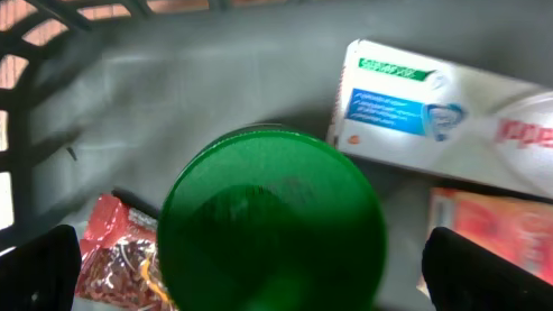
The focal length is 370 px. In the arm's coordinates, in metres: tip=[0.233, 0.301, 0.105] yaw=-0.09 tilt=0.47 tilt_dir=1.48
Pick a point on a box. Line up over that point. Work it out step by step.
Box: pixel (436, 117)
Spot straight below the gripper: (244, 241)
Error right in the image ≈ 0.082 m
Error up in the image ≈ 0.036 m
Image right, in the arm's axes = (cos(yaw), sin(yaw)) = (cos(-0.09), sin(-0.09)) = (0.996, -0.090)
Image up, in the arm's axes = (-sin(yaw), cos(yaw)) = (0.090, 0.996)
Move = error right · image right + error up · image up = 0.082 · (0.996, -0.090) + 0.036 · (0.090, 0.996) = (0.085, 0.028) m
Goal = tip + move = (0.233, 0.301) + (0.085, 0.028) = (0.318, 0.329) m
Distance to move = √(0.085² + 0.028²) = 0.089 m
Lined up already (within 0.02 m)? 0.089 ≥ 0.02, so no
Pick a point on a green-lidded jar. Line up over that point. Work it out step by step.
Green-lidded jar: pixel (272, 225)
Spot straight below the gripper: (244, 241)
Error right in the image ≈ 0.008 m
Error up in the image ≈ 0.005 m
Image right, in the arm's axes = (cos(yaw), sin(yaw)) = (cos(-0.09), sin(-0.09)) = (0.996, -0.090)
Image up, in the arm's axes = (-sin(yaw), cos(yaw)) = (0.090, 0.996)
Move = error right · image right + error up · image up = 0.008 · (0.996, -0.090) + 0.005 · (0.090, 0.996) = (0.008, 0.004) m
Goal = tip + move = (0.233, 0.301) + (0.008, 0.004) = (0.241, 0.305) m
Distance to move = √(0.008² + 0.004²) = 0.009 m
Lined up already (within 0.02 m)? 0.009 < 0.02, so yes
